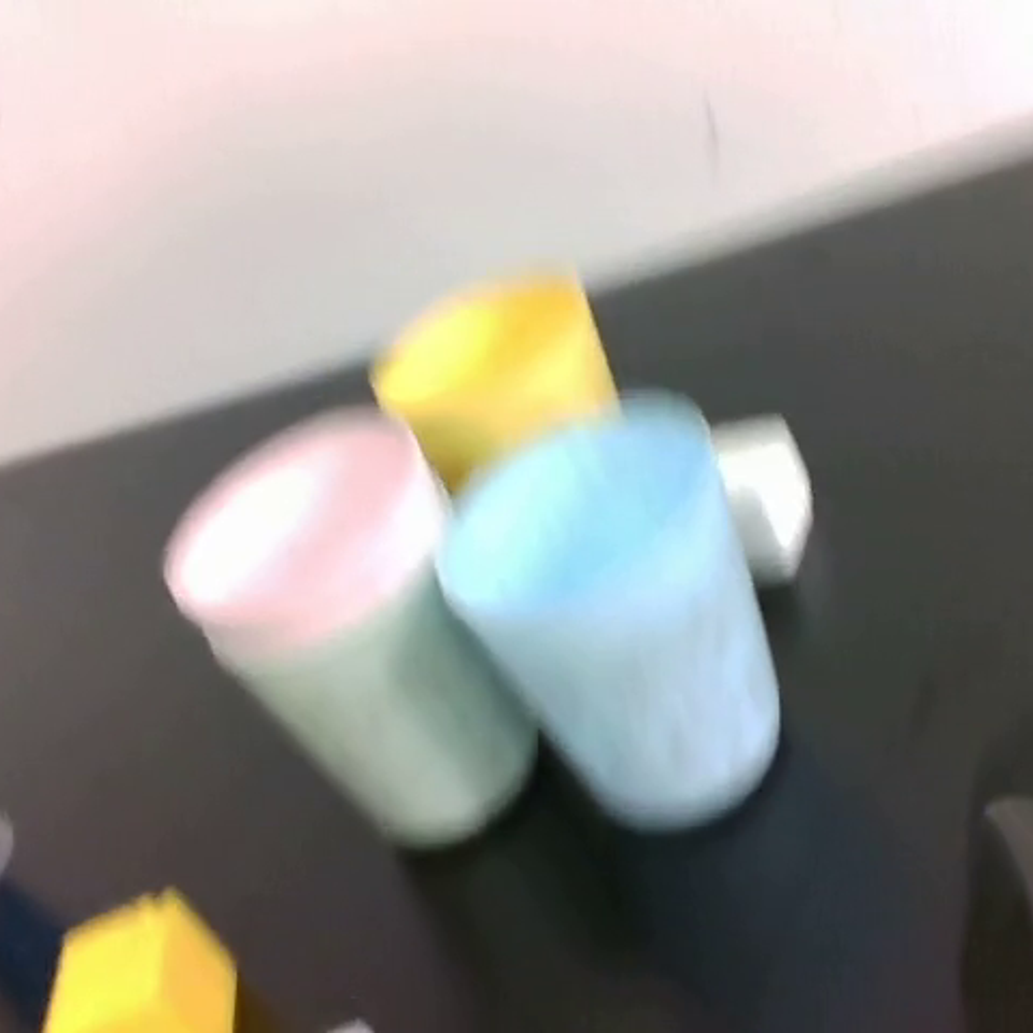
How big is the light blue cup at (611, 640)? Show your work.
Real size ≈ 10.9 cm
Edges: (554, 432), (663, 827)
Size in pixels = √((663 - 554)² + (827 - 432)²) = 410 px
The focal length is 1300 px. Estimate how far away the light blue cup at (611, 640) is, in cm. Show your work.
Distance from the camera = focal length × real size / size in pixels = 1300 × 10.9 / 410 = 34.6 cm
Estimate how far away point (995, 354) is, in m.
0.435
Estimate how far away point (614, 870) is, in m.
0.334
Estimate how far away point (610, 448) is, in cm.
34.9
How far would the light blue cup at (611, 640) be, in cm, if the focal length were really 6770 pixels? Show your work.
Distance from the camera = focal length × real size / size in pixels = 6770 × 10.9 / 410 = 180.0 cm
